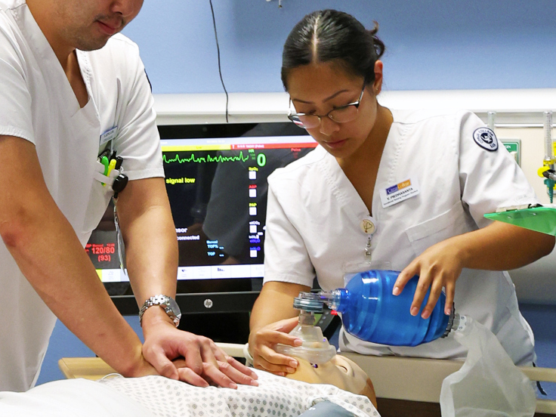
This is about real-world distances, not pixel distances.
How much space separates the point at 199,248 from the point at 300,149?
392 millimetres

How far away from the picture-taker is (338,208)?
1856 mm

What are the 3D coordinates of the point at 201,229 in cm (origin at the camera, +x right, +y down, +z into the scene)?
(-22, 6, 251)

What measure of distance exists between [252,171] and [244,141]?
3.4 inches

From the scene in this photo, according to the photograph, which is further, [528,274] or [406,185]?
[528,274]

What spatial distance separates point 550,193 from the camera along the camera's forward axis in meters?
2.48

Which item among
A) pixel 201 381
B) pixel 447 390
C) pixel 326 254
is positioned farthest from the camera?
pixel 326 254

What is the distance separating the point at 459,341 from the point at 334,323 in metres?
0.90

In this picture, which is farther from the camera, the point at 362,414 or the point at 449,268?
the point at 449,268

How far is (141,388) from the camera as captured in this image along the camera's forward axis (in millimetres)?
1016

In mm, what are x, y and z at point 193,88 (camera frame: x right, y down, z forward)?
(-279, -398, 2945)

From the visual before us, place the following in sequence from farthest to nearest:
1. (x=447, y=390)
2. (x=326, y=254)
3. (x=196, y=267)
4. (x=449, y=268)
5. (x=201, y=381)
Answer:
(x=196, y=267) > (x=326, y=254) > (x=449, y=268) > (x=447, y=390) > (x=201, y=381)

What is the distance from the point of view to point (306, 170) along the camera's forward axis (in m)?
1.93

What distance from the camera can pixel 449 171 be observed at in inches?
71.5

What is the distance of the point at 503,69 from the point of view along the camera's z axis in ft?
8.78

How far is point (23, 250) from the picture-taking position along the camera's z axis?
1044 mm

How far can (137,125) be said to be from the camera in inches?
56.6

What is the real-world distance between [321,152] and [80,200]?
731 millimetres

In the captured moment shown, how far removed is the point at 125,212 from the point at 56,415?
64 cm

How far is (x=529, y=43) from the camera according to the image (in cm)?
265

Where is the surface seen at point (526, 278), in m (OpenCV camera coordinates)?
(0.67, 0.19, 2.55)

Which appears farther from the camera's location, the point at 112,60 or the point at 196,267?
the point at 196,267

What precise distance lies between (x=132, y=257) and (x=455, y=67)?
159 cm
